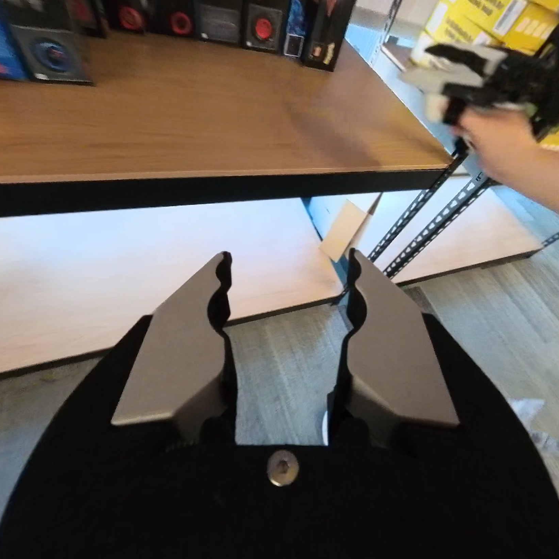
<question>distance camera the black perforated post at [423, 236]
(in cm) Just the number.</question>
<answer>83.5</answer>
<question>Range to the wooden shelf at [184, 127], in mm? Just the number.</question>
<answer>423</answer>
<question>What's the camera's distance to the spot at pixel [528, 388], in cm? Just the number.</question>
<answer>110.0</answer>
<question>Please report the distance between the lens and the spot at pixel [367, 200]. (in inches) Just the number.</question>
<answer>36.9</answer>
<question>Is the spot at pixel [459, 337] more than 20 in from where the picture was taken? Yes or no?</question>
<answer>yes</answer>
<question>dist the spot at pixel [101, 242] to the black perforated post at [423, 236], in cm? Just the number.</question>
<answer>104.1</answer>
